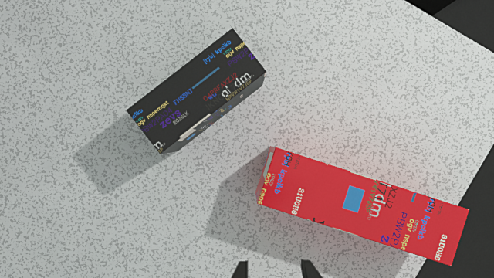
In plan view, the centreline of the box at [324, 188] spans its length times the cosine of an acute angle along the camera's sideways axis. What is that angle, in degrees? 18
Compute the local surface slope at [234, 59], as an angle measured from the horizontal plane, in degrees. 0
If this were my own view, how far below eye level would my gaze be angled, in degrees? 90
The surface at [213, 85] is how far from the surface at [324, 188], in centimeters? 13.8
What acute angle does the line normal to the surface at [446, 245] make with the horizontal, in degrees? 90
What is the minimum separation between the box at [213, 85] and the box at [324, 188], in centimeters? 5.9
